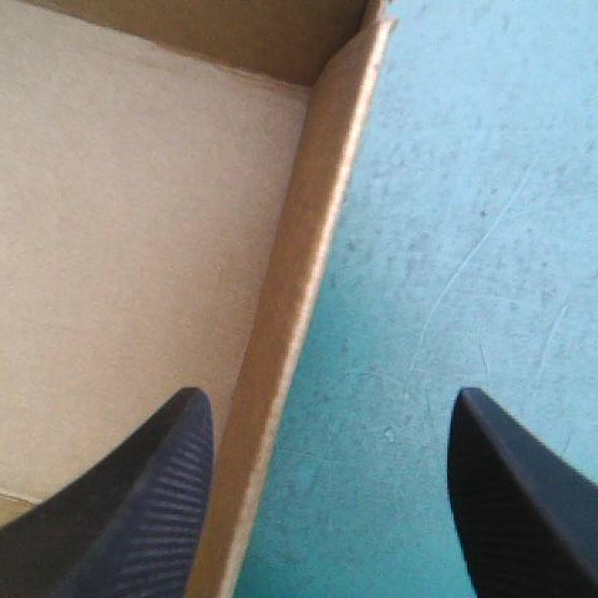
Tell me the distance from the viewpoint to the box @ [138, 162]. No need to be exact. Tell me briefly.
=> 9 inches, roughly.
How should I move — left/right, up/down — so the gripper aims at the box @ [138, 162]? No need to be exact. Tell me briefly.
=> Roughly 3 inches to the left and 1 inch up.
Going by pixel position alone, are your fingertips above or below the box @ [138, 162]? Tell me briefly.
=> In the image, the fingertips are below the box @ [138, 162].
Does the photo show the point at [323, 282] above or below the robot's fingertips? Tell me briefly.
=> In the photo, the point at [323, 282] is above the robot's fingertips.
